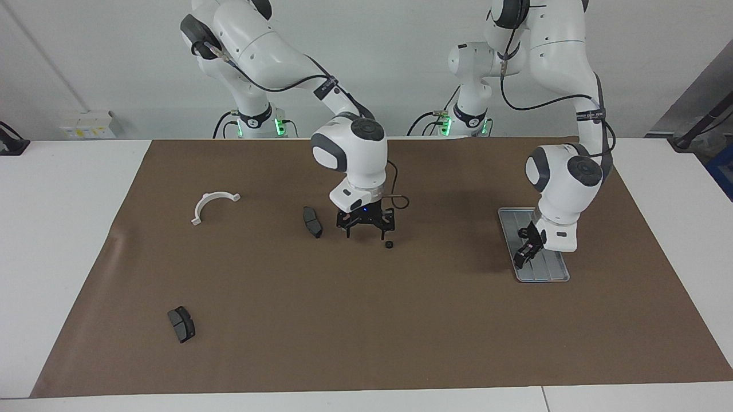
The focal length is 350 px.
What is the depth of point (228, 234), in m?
1.003
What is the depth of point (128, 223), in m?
1.014
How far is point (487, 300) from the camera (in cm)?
90.4
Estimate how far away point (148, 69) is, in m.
1.679
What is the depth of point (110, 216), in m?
1.029
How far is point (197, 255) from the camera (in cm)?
96.4
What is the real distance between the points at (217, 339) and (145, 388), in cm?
16.9
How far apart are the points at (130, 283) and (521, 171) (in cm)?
119.6
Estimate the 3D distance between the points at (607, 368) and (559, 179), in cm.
47.2
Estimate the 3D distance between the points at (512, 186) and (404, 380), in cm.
68.3
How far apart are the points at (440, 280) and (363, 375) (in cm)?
30.6
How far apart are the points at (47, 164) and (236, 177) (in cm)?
61.8
